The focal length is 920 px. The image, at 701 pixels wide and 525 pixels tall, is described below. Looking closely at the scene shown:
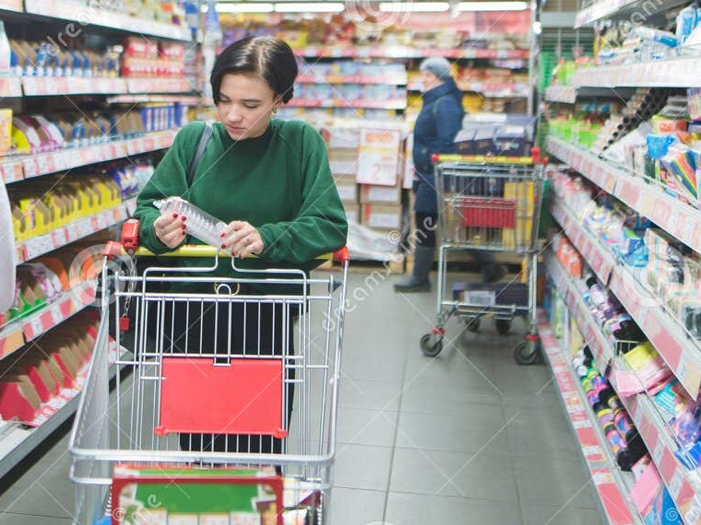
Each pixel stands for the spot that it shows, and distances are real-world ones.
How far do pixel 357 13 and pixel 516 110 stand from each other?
1.97m

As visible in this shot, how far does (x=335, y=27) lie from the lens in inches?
377

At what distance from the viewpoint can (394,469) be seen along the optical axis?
4.18 meters

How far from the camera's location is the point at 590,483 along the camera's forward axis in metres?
4.03

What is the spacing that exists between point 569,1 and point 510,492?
5.51m

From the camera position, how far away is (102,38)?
583 cm

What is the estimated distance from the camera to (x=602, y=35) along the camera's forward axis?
17.6ft

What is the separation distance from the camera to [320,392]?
3238 mm

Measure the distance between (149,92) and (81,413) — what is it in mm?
4140

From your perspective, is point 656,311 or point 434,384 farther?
point 434,384

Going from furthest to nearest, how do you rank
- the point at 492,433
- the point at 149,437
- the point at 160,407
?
the point at 492,433
the point at 149,437
the point at 160,407

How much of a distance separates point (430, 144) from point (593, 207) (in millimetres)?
3110

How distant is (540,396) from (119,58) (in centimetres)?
307

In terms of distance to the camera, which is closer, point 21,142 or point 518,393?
point 21,142

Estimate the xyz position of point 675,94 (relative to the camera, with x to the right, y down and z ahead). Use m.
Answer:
(1.36, -0.72, 4.00)

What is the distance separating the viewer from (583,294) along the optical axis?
471 centimetres

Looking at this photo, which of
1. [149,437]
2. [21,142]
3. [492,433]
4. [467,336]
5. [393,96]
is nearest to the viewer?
[149,437]

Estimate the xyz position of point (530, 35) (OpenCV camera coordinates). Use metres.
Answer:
(1.58, -2.02, 8.18)

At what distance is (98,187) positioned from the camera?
488 centimetres

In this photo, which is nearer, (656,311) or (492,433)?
(656,311)

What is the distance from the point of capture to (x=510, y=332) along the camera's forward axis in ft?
21.7

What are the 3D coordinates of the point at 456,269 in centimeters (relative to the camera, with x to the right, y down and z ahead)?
(98, 5, 889)

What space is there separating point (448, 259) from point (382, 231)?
1.02 m
